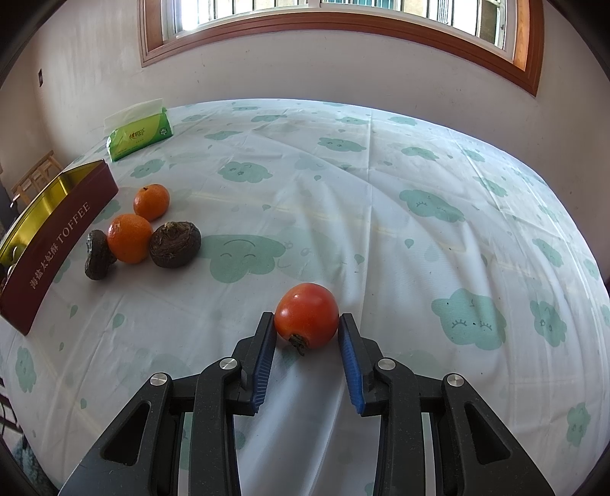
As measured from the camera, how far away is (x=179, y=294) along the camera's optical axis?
13.9 centimetres

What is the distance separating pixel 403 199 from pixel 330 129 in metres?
0.197

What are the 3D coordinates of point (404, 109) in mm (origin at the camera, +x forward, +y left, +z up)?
(577, -308, 464)

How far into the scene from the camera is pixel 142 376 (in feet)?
0.333

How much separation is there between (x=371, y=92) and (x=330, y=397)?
770 millimetres

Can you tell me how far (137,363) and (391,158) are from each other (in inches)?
12.97

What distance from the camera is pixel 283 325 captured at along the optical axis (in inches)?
4.16

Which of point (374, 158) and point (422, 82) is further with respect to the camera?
point (422, 82)

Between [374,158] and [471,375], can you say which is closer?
[471,375]

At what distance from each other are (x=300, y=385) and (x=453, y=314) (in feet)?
0.347

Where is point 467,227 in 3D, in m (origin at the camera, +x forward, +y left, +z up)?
(0.184, -0.154, 0.030)

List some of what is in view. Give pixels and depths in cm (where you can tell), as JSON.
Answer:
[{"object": "red tomato", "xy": [307, 314], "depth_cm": 10.4}, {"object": "dark fruit", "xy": [97, 253]}, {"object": "wood-framed window", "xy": [343, 23]}]

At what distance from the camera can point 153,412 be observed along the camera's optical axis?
1.94 inches

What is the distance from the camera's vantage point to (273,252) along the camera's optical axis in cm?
16.4

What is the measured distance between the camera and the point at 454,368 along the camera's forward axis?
106mm

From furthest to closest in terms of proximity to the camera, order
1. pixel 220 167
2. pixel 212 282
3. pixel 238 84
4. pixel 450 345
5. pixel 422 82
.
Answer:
1. pixel 238 84
2. pixel 422 82
3. pixel 220 167
4. pixel 212 282
5. pixel 450 345

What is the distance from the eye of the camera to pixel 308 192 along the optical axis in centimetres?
21.0

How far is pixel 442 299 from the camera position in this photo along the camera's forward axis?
0.449 feet
